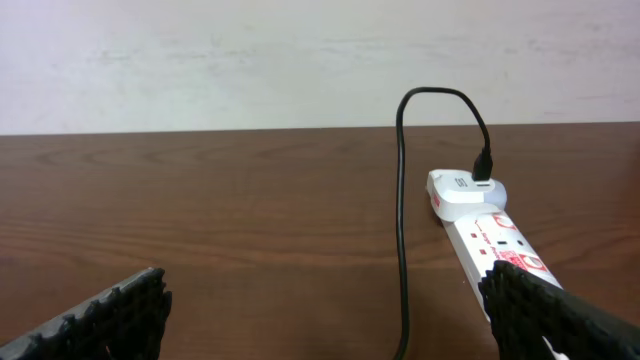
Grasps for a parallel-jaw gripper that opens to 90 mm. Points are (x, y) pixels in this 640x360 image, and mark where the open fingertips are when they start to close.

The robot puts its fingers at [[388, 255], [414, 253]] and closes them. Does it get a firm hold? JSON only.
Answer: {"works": true}

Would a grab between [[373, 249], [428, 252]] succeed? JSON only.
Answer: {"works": true}

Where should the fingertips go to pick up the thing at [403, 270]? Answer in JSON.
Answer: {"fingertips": [[377, 257], [426, 258]]}

